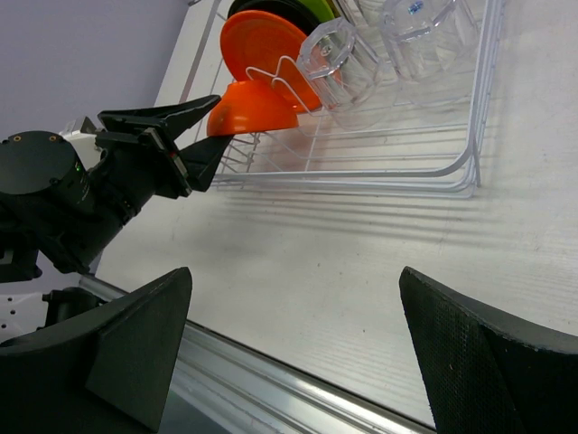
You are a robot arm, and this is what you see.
viewer distance to the spot at pixel (36, 14) = 68.3 centimetres
the spot at pixel (259, 287) or the spot at pixel (97, 149) farther away = The spot at pixel (259, 287)
the spot at pixel (149, 80) z distance from camera = 85.9 centimetres
the spot at pixel (342, 163) distance from viewpoint = 42.4 centimetres
